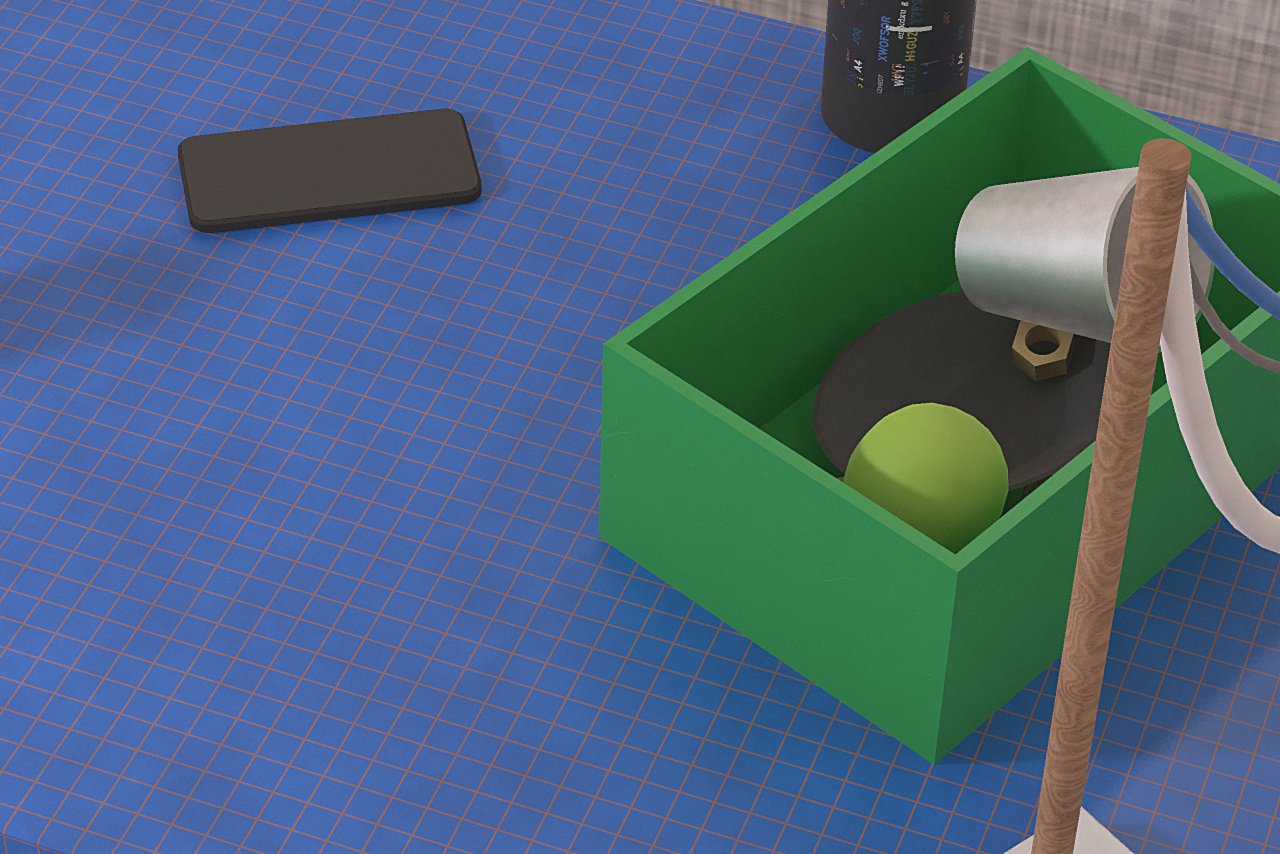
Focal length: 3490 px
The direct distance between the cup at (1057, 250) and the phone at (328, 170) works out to 0.4m.
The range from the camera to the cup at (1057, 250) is 1.6m.
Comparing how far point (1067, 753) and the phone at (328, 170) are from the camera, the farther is the phone at (328, 170).
